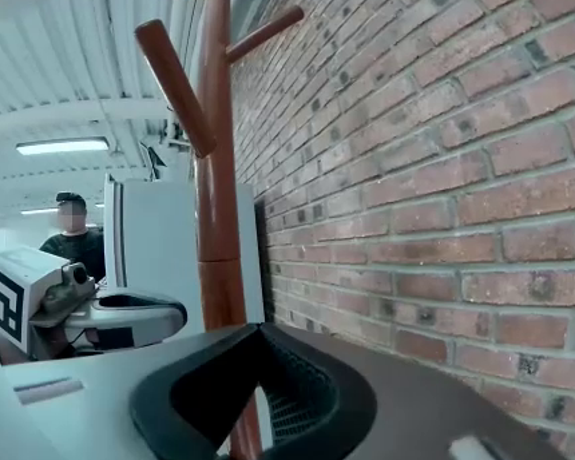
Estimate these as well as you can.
pixel x=379, y=294 z distance from camera ... 396 millimeters
farther target (pixel x=298, y=143, the pole located at x=215, y=162) ... pixel x=298, y=143
camera depth of pixel x=443, y=270 ... 284 millimeters
